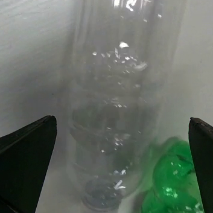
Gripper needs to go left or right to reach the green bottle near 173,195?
right
